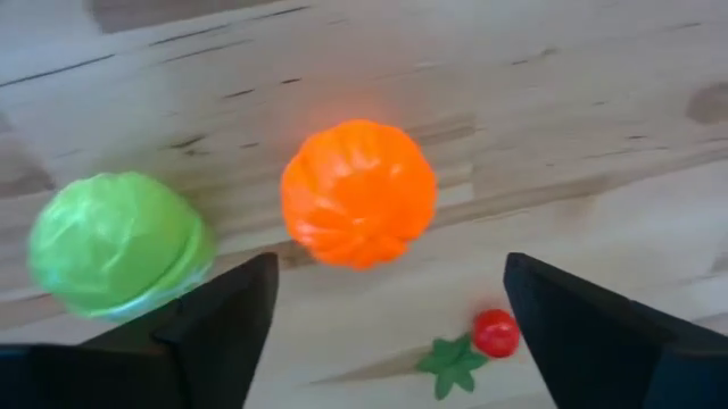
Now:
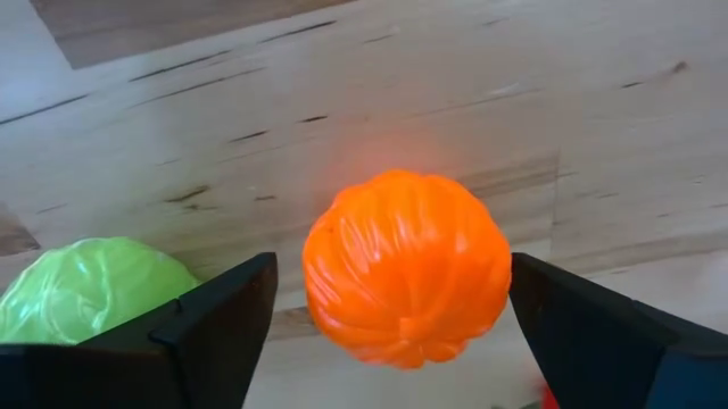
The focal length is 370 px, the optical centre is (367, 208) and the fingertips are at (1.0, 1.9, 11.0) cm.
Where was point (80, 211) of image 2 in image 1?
[94, 155]
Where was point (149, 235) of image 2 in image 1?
[152, 176]
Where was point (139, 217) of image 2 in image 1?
[144, 159]
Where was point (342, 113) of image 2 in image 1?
[312, 76]
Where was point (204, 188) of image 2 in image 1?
[200, 136]
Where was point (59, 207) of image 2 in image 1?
[75, 152]
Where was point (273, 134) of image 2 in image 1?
[258, 92]
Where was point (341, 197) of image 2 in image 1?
[311, 140]
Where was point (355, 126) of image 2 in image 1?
[321, 87]
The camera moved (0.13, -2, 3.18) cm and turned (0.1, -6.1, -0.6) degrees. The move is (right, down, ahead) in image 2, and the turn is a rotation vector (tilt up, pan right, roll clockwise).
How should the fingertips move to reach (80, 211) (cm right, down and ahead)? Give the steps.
Match in image 1: (94, 155)
Lens distortion: small
Without the rotation = (94, 155) rotated by (-0.1, 6.1, 0.6) degrees = (151, 157)
Disparity in x = 151 − 80 = 71 px
Pixels from centre = 151 − 367 = -216 px
Depth = (focal length × move right − pixels from centre × move ahead) / disparity = (370 × 0.13 − (-216) × 3.18) / 71 = (48.1 − (-686.88)) / 71 = 734.98 / 71 = 10.4 cm
Right of the camera = (x − centre x) × depth / focal length = (80 − 367) × 10.4 / 370 = -8.1 cm
Down from the camera = (y − centre y) × depth / focal length = (211 − 208) × 10.4 / 370 = 0.1 cm
Offset = (right, down, depth) − fingertips = (-8.1, 0.1, 10.4) − (1.0, 1.9, 11.0) = (-9.1, -1.8, -0.6) cm
Is that point where the fingertips would close? no
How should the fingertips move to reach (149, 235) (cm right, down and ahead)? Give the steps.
Match in image 1: (152, 176)
Lens distortion: small
Without the rotation = (152, 176) rotated by (-0.1, 6.1, 0.6) degrees = (202, 176)
Disparity in y = 176 − 235 = -59 px
Pixels from centre = 176 − 208 = -32 px
Depth = (focal length × move down − pixels from centre × move ahead) / disparity = (370 × (-2) − (-32) × 3.18) / (-59) = (-740 − (-101.76)) / (-59) = -638.24 / (-59) = 10.8 cm
Right of the camera = (x − centre x) × depth / focal length = (149 − 367) × 10.8 / 370 = -6.4 cm
Down from the camera = (y − centre y) × depth / focal length = (235 − 208) × 10.8 / 370 = 0.8 cm
Offset = (right, down, depth) − fingertips = (-6.4, 0.8, 10.8) − (1.0, 1.9, 11.0) = (-7.4, -1.1, -0.2) cm
Is that point where the fingertips would close? no
